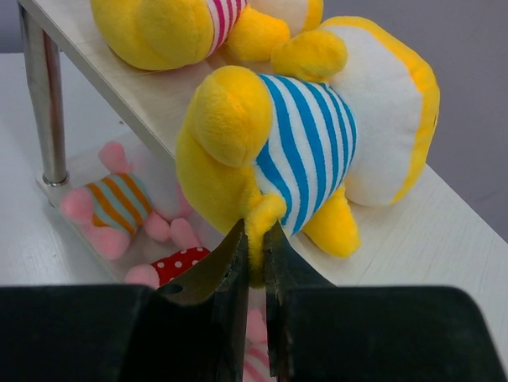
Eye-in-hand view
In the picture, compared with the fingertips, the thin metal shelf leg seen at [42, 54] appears higher.
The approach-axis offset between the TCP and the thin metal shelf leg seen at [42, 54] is 0.176 m.
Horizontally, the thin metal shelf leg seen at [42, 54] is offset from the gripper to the left.
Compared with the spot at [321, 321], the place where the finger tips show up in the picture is higher.
